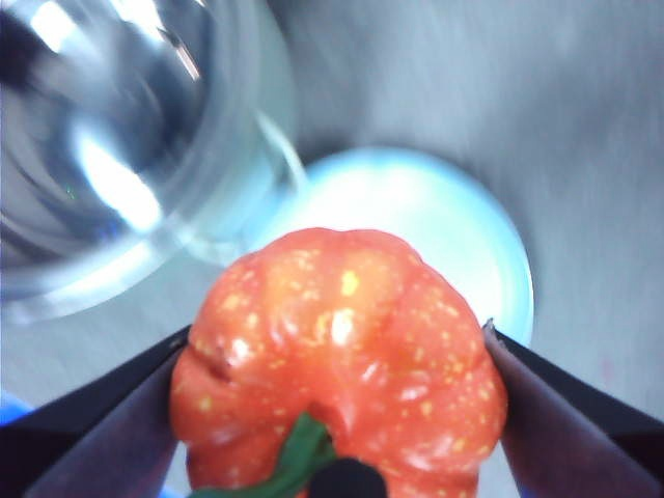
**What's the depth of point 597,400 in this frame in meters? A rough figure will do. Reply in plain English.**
The depth of point 597,400 is 0.09 m.

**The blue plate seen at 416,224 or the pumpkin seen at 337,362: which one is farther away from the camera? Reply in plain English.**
Seen from the camera, of the blue plate seen at 416,224 and the pumpkin seen at 337,362 the further one is the blue plate.

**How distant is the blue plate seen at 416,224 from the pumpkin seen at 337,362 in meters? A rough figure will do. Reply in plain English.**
The Euclidean distance from the pumpkin seen at 337,362 to the blue plate seen at 416,224 measures 0.25 m.

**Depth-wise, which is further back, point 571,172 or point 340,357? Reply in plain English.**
Of the pair point 571,172 and point 340,357, the one farther out is point 571,172.

